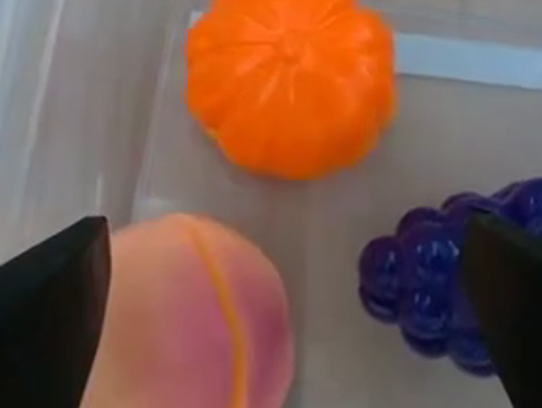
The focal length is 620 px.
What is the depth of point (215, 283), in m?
0.124
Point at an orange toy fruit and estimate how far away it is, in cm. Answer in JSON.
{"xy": [287, 50], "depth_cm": 13.6}
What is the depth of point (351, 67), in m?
0.136
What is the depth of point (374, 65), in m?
0.137
